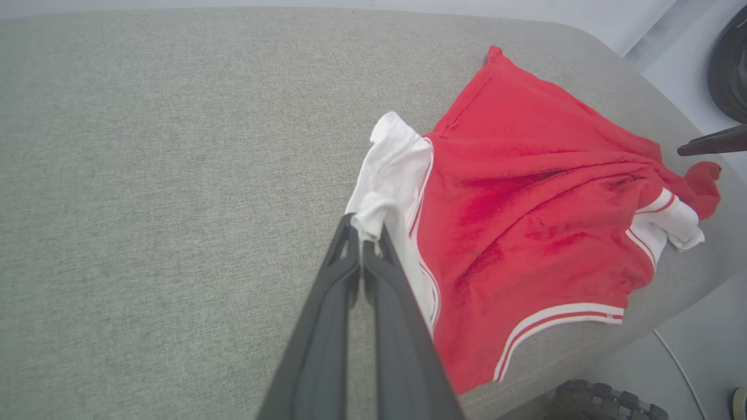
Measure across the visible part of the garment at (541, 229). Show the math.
Real size ≈ 24.5 cm
Edges: (440, 119), (622, 317)
Size in the image = sqrt((622 - 440)^2 + (317 - 119)^2) = 269 px
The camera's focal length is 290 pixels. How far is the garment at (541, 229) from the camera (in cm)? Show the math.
Distance from the camera = focal length * real size / size in the image = 290 * 24.5 / 269 = 26.4 cm
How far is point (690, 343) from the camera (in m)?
0.671
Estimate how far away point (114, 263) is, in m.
0.179
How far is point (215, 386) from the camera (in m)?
0.167
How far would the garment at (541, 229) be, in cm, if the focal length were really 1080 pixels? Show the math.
Distance from the camera = focal length * real size / size in the image = 1080 * 24.5 / 269 = 98.4 cm
